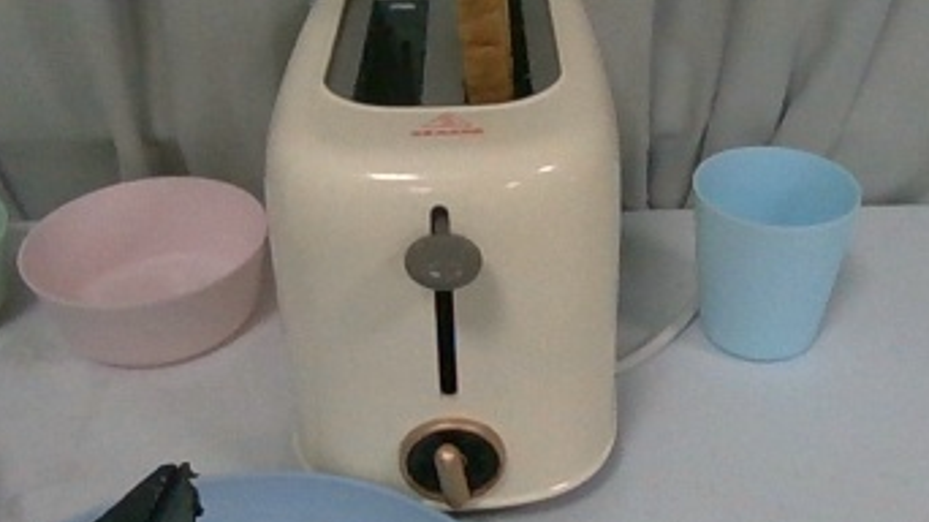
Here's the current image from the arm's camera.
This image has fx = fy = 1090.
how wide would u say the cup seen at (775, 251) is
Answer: Approximately 2.6 inches
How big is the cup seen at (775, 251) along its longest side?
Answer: Approximately 4.1 inches
